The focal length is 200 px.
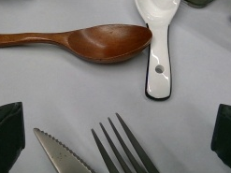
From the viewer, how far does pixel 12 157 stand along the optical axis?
0.227 ft

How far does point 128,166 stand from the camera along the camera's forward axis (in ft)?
0.374

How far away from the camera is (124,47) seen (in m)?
0.152

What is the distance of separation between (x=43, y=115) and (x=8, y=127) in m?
0.069

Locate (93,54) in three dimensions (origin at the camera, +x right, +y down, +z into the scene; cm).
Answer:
(-1.7, -2.4, 15.2)

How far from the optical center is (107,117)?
132mm

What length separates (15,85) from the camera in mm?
149

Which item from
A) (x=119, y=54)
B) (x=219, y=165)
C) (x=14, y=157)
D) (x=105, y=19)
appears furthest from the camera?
(x=105, y=19)

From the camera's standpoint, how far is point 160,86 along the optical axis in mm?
143

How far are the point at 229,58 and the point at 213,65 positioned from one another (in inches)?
0.60

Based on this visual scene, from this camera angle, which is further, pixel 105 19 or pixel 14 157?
pixel 105 19

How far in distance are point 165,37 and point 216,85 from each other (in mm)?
52

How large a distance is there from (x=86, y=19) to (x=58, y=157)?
0.133 meters

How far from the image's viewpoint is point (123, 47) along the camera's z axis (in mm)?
153

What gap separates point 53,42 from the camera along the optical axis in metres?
0.163

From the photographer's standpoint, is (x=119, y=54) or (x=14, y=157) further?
(x=119, y=54)

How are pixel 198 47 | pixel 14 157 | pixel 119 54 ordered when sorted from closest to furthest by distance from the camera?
pixel 14 157
pixel 119 54
pixel 198 47

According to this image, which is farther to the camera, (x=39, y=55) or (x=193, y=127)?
(x=39, y=55)

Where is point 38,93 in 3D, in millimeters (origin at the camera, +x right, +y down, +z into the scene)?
(-56, 5, 144)

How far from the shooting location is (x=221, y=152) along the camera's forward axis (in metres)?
0.082

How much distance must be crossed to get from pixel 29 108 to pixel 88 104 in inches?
1.63

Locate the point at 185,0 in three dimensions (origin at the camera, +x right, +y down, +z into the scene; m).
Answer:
(0.067, -0.083, 0.205)

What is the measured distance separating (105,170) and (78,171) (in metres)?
0.015
